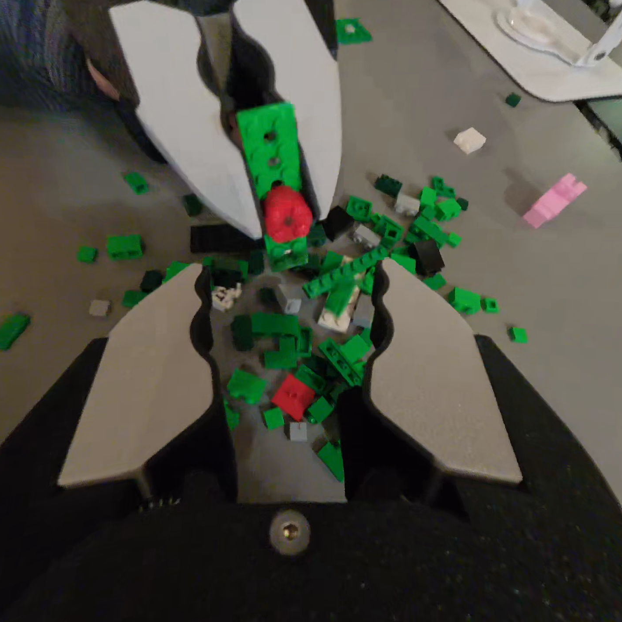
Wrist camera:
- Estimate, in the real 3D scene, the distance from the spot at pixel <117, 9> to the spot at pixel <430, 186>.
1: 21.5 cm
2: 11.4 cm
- 1: 21.5 cm
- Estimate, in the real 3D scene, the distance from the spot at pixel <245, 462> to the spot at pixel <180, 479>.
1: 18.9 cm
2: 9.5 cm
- 2: 9.5 cm
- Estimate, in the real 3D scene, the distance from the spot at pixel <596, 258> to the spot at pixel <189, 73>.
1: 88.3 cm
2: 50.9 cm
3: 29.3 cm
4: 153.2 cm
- 3: 29.3 cm
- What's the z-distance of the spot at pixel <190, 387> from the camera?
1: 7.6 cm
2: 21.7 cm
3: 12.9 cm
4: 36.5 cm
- 1: 7.6 cm
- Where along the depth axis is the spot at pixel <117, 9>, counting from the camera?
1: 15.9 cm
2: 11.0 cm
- 2: 11.0 cm
